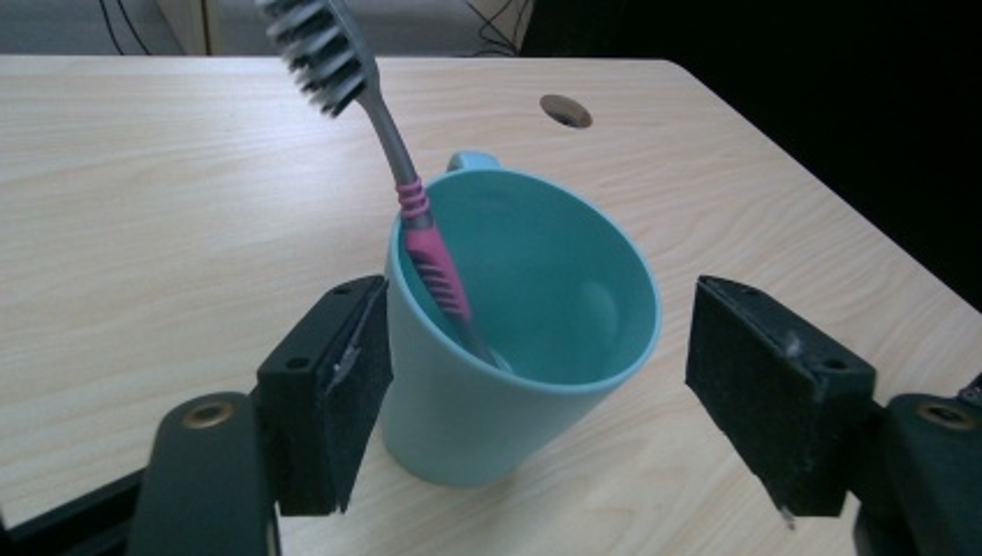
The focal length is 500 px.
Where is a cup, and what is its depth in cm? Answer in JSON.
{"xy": [557, 276], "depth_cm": 20.2}
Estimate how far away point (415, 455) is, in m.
0.184
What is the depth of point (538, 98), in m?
0.437
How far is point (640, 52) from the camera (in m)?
1.142
